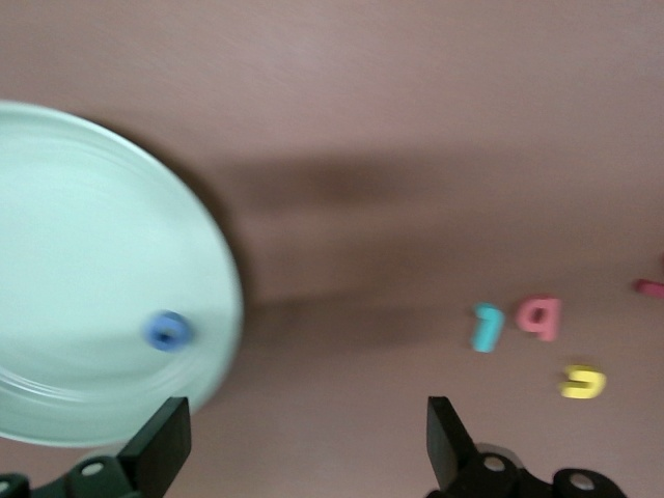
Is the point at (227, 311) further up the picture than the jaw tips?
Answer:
Yes.
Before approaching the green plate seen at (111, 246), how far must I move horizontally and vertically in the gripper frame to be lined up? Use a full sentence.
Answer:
Move the gripper 0.115 m to the left and 0.061 m up.
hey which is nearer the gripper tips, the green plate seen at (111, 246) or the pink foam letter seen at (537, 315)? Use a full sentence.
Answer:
Measured against the green plate and the pink foam letter seen at (537, 315), the gripper tips sit closer to the green plate.
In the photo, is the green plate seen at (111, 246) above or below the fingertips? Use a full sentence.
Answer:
The green plate seen at (111, 246) appears above the fingertips in the photo.
